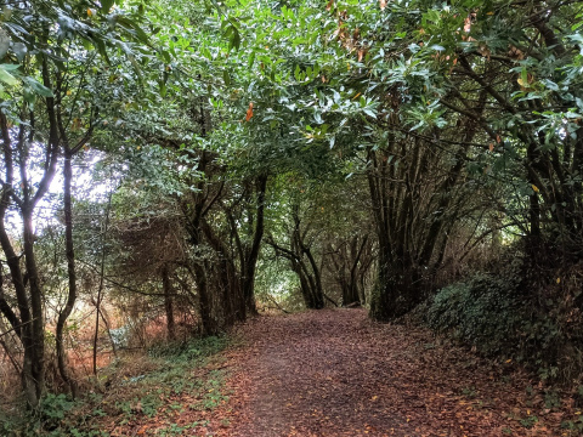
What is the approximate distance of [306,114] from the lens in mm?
4386

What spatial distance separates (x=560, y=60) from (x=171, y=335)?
966 cm

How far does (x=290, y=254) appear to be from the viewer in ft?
59.2

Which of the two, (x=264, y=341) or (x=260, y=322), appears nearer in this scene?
(x=264, y=341)

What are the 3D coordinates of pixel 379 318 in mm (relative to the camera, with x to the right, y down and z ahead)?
(2383, 2711, 11174)

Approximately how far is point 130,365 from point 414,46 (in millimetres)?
7682

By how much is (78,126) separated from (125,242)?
424 centimetres

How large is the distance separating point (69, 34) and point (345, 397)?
205 inches

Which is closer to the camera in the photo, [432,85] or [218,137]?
[432,85]

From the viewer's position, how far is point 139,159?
20.6 ft

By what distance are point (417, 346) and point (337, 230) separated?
7581mm

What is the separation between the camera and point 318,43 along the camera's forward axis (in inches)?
184

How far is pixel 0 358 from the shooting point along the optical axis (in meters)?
5.11

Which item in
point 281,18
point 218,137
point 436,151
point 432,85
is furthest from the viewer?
point 436,151

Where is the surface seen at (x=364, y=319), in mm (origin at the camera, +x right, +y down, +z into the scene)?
(2155, 2974, 12114)

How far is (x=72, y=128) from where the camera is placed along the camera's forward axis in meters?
5.35

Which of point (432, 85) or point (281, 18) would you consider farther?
point (281, 18)

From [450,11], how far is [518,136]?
6.54ft

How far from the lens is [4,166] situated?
4957mm

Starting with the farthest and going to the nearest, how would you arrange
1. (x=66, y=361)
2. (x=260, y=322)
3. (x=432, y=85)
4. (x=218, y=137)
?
(x=260, y=322), (x=218, y=137), (x=66, y=361), (x=432, y=85)

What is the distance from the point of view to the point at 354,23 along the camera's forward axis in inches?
166

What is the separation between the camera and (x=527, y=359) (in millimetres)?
5608

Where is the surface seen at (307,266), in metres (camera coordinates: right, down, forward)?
(0.81, 2.36, 20.37)
